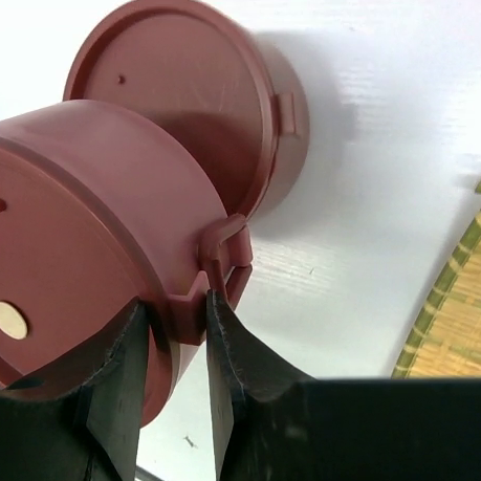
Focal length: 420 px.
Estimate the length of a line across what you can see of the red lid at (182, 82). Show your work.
True size ≈ 15.5 cm
Edges: (99, 24), (301, 166)
Size in pixels = √((301 - 99)² + (166 - 24)²) = 247 px
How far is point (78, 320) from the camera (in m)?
0.179
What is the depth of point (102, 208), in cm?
13.2
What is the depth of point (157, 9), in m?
0.220
